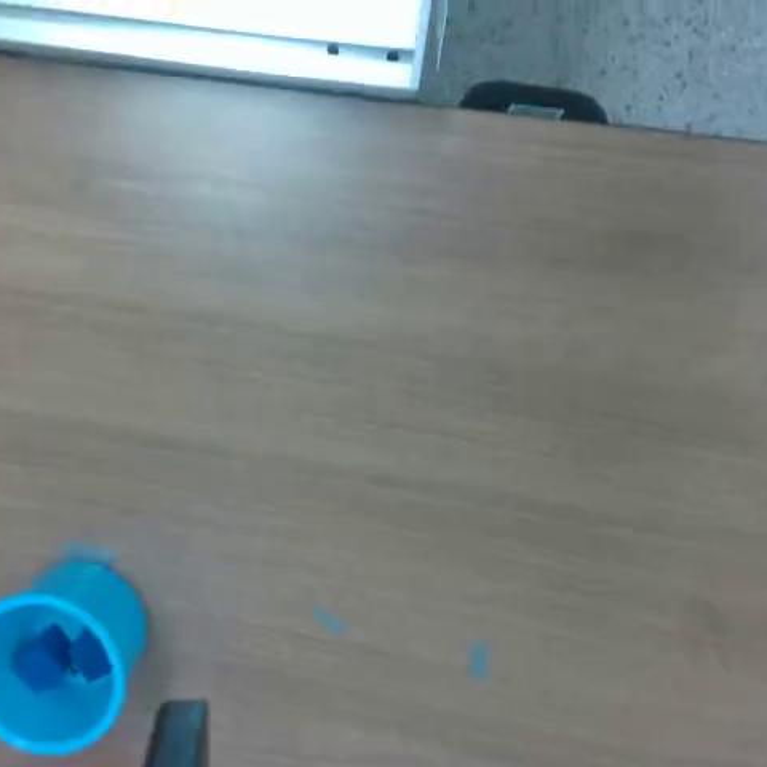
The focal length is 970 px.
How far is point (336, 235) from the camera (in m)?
0.56
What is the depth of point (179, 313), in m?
0.58
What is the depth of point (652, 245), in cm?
53.7
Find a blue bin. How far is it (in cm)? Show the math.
Position in the image: (29, 695)
Endpoints: (17, 594), (105, 731)
Span in the image = √((105 - 17)² + (731 - 594)²) = 163 px
Real span ≈ 9.4 cm
Distance from the camera = focal length · real span / span in the image = 970 · 9.4 / 163 = 55.9 cm
